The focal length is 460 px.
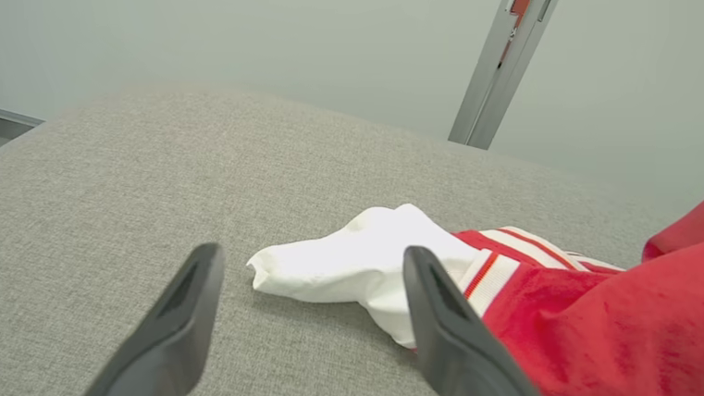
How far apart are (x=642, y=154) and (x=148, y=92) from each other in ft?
2.54

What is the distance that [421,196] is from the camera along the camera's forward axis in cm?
35.5

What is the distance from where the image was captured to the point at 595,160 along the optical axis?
81.9 centimetres

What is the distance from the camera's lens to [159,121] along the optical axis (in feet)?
1.25

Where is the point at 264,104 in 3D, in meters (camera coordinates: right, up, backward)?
(-0.092, 0.097, -0.468)

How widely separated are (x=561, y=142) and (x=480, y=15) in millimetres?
253

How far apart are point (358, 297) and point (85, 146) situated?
246 millimetres

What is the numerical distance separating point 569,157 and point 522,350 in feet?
2.25

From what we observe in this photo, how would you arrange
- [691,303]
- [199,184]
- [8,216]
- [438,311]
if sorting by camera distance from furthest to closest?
1. [199,184]
2. [8,216]
3. [691,303]
4. [438,311]

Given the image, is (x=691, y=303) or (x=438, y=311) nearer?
(x=438, y=311)

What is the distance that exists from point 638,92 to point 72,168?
799 millimetres

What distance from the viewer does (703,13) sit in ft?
2.29

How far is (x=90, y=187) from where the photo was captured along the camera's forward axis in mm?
280

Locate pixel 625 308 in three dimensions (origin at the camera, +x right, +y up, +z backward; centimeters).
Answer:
(12.0, -4.9, -20.8)

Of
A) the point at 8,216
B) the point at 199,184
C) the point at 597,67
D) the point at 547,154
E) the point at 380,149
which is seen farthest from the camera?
the point at 547,154

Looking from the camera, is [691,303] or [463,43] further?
[463,43]

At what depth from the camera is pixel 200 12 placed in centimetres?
76.2

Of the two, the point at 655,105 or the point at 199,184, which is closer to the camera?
the point at 199,184

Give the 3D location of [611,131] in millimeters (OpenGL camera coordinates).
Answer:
(419, 106, -791)

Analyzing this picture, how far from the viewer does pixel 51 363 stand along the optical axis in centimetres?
17.7

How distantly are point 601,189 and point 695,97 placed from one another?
1.413 feet

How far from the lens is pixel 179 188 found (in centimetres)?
29.7

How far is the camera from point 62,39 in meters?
0.80
